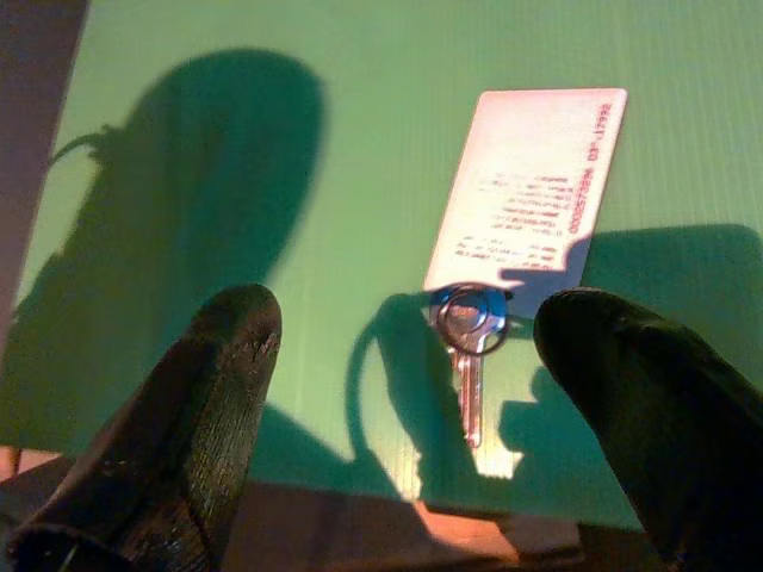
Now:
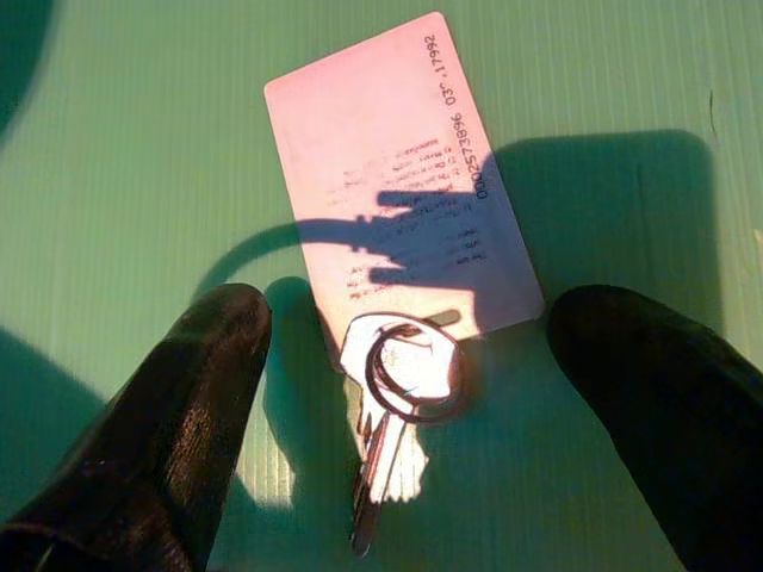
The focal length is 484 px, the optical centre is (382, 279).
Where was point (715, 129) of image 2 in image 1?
out of view
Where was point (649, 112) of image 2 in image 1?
out of view
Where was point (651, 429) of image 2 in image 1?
on the gripper
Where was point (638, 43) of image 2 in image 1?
out of view
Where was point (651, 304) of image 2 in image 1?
on the gripper
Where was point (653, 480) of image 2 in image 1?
on the gripper
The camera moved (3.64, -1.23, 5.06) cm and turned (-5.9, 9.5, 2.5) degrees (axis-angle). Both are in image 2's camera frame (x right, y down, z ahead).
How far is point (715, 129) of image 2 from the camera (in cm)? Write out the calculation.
Same point in image 1: out of view, so can't triangulate
Depth ≈ 9.8 cm
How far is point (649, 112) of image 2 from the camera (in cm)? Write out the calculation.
Same point in image 1: out of view, so can't triangulate
Depth ≈ 10.2 cm
